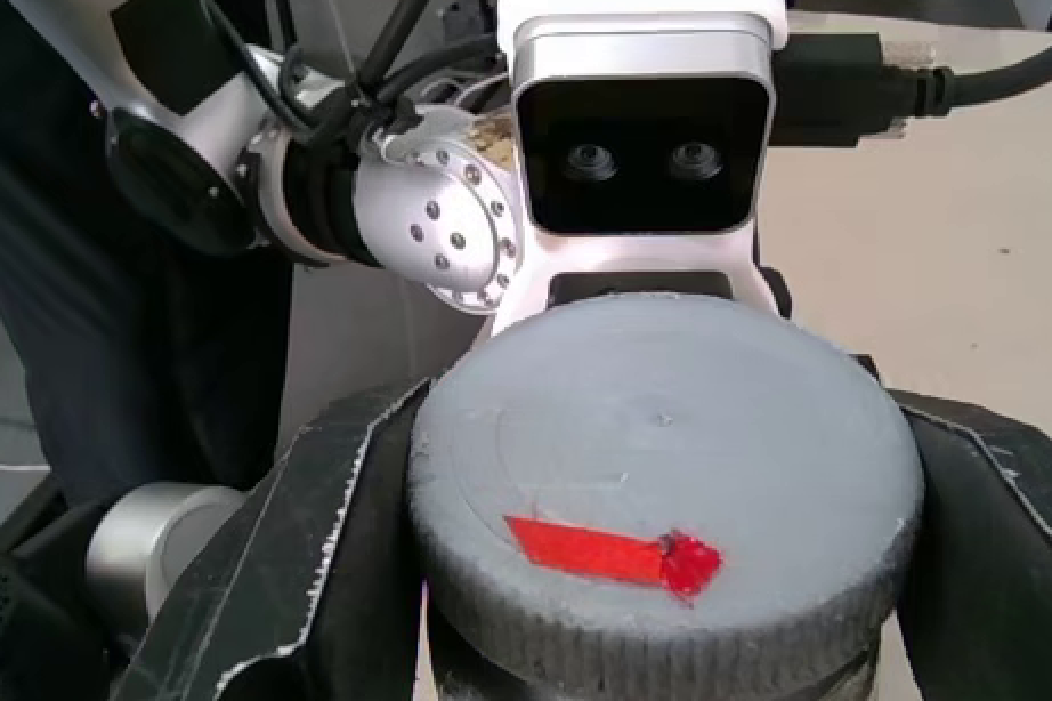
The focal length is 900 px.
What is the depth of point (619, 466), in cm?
8.2
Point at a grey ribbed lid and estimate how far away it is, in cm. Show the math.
Position in the image: (642, 416)
Edges: (411, 503), (918, 503)
Span in the image = 918 - 411 = 507 px
Real span ≈ 4.5 cm
Depth = focal length × real span / span in the image = 900 × 4.5 / 507 = 8.0 cm
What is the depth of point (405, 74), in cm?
26.5
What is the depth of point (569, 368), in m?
0.095
